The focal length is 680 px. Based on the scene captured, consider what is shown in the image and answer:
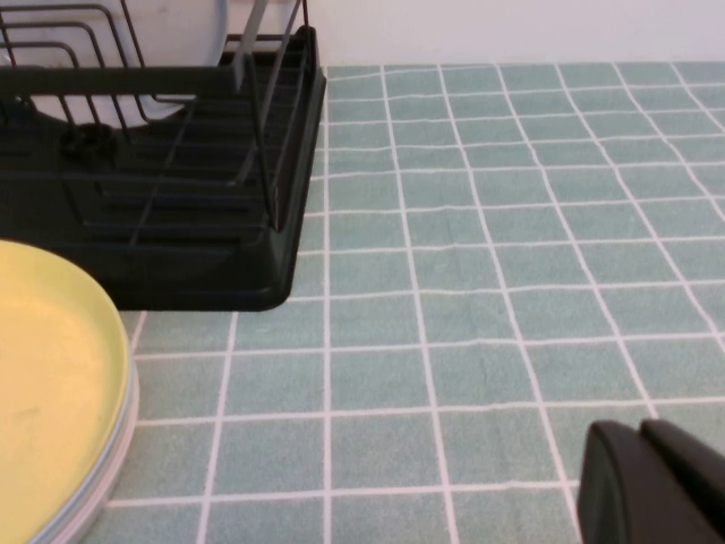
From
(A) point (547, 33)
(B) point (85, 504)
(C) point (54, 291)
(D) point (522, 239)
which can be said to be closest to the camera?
(B) point (85, 504)

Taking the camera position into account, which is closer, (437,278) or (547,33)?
(437,278)

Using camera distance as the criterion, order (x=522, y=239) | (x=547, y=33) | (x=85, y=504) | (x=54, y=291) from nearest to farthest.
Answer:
(x=85, y=504) < (x=54, y=291) < (x=522, y=239) < (x=547, y=33)

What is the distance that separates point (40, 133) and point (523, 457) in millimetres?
386

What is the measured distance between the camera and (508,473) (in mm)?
304

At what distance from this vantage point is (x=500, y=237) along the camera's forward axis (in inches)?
16.46

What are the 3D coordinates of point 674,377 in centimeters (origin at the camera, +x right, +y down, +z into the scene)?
(15.9, 4.9, 34.2)

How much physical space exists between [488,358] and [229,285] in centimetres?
14.1

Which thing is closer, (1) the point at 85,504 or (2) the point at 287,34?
(1) the point at 85,504

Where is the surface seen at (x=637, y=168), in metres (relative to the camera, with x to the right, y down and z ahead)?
(0.194, -0.076, 0.472)

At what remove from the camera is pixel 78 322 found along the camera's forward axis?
1.083 feet

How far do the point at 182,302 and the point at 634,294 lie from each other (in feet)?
0.815

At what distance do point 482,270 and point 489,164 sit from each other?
4.35 inches

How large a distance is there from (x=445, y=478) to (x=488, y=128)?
0.969ft

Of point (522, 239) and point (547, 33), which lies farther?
point (547, 33)

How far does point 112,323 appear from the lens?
31.6cm

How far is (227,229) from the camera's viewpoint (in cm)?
37.3

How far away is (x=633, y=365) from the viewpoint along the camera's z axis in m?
0.347

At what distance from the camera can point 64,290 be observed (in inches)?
13.18

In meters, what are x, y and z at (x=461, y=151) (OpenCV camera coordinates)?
(0.077, -0.092, 0.488)

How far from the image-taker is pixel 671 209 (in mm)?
438

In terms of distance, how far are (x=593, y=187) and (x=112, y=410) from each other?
328 mm

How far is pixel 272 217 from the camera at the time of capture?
0.355 m
